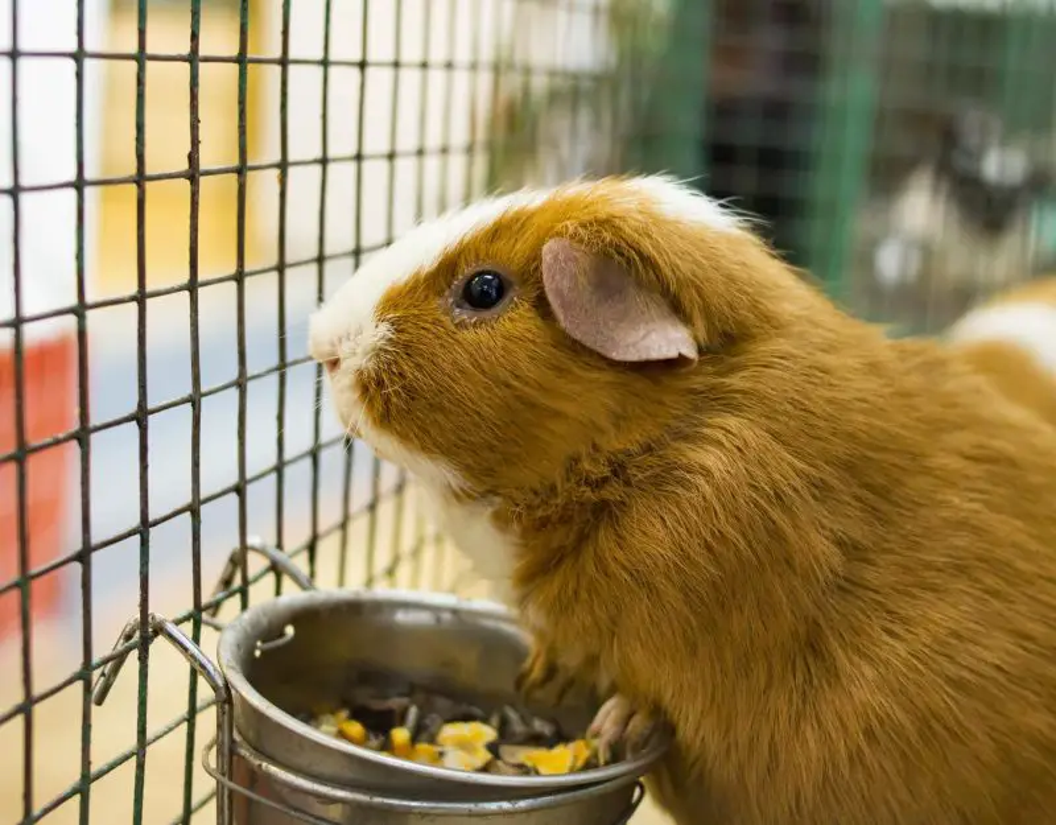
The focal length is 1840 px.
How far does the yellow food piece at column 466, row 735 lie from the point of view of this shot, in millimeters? 409 mm
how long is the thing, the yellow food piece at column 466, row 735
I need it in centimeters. 1.4 cm
